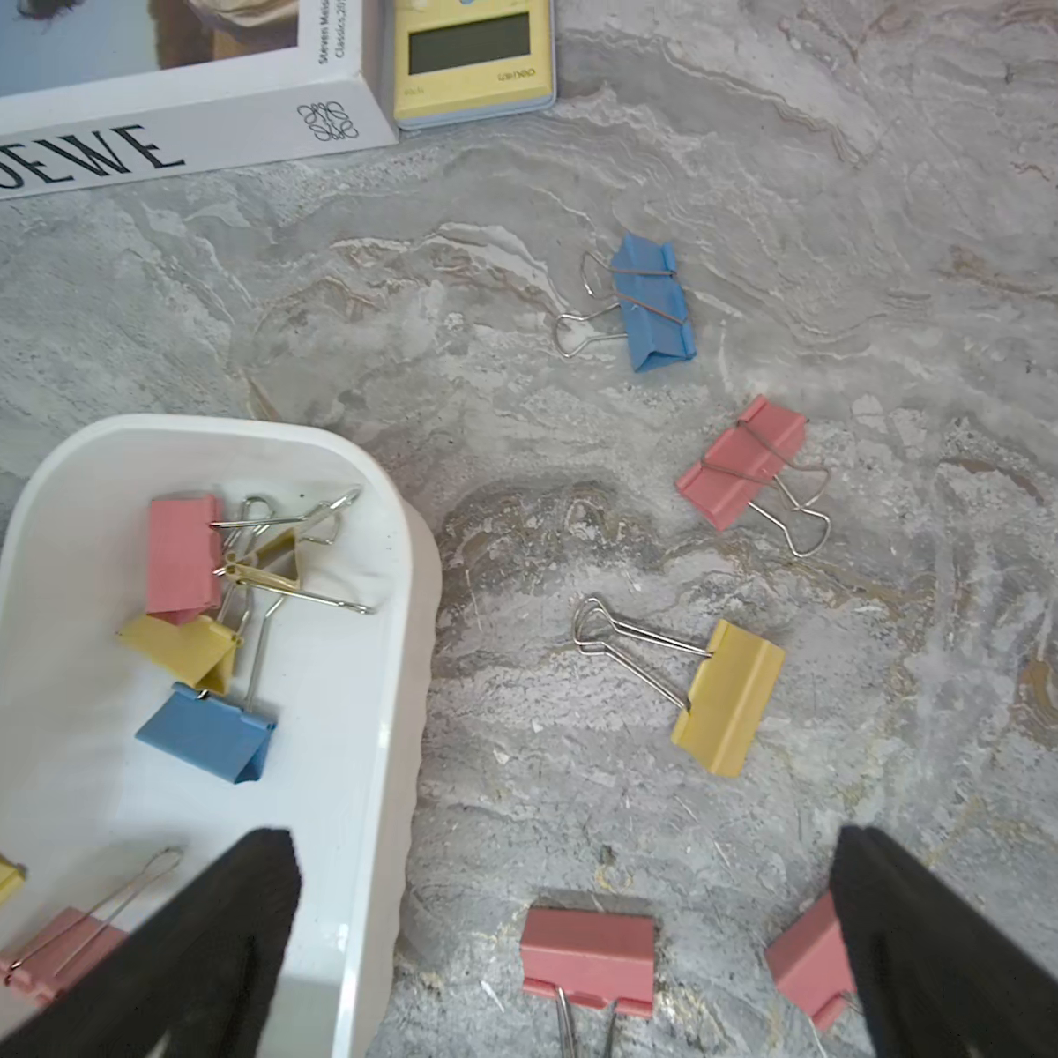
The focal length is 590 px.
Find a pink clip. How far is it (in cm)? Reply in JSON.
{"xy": [182, 585], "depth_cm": 25.3}
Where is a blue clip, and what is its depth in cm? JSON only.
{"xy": [200, 729], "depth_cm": 25.6}
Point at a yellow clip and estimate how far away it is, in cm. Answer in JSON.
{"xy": [194, 648], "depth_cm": 25.2}
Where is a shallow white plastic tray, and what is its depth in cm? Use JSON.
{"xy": [70, 795], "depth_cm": 24.8}
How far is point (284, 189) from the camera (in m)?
0.305
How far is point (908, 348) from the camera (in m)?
0.251
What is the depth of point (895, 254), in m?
0.256
